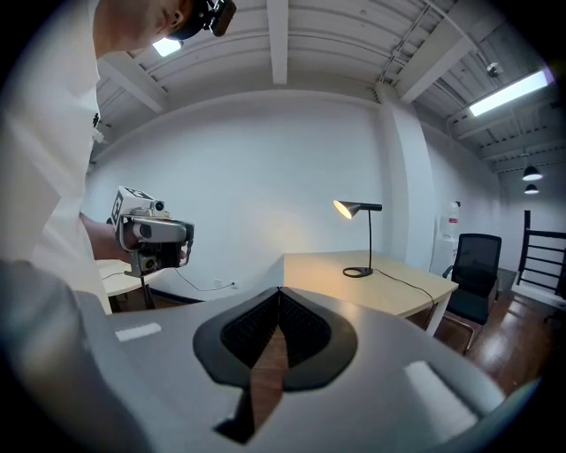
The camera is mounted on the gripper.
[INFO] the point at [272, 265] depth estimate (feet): 4
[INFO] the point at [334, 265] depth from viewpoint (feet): 3
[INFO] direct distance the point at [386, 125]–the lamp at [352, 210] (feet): 5
